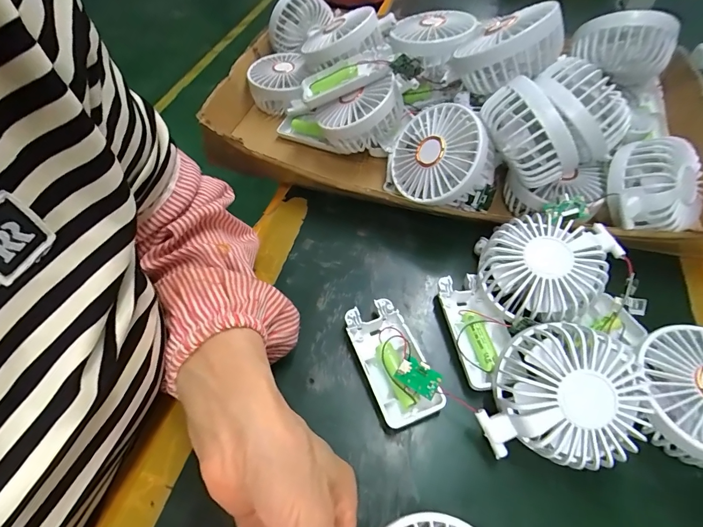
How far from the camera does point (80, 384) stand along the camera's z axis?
165 millimetres

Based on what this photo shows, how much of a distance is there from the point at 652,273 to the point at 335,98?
36.5 centimetres

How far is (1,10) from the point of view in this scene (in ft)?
0.433

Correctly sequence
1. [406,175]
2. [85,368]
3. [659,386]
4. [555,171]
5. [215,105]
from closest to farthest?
[85,368] → [659,386] → [555,171] → [406,175] → [215,105]

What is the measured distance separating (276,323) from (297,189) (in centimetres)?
18.1

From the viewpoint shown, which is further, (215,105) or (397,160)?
(215,105)

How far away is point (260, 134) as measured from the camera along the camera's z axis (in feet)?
1.656

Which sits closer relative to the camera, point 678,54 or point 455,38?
point 455,38

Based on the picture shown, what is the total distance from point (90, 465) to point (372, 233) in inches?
10.44

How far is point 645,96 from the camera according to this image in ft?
1.414

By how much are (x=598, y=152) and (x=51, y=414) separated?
40.5cm

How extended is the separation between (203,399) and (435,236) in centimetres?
24.9

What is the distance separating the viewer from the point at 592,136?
0.308 meters

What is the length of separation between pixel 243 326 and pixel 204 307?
27 mm

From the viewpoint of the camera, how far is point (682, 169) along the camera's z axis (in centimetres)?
31.0

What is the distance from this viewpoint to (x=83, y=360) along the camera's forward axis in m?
0.168

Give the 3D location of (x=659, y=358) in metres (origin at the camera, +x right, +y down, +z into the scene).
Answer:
(0.208, 0.064, 0.258)

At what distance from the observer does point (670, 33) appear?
1.154 feet

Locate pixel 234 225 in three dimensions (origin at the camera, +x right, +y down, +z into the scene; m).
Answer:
(-0.094, -0.031, 0.310)

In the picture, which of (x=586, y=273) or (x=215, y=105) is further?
(x=215, y=105)

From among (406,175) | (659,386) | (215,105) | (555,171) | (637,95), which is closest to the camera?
(659,386)

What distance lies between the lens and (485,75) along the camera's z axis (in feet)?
1.098

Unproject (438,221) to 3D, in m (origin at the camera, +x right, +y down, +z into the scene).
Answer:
(0.086, -0.042, 0.379)
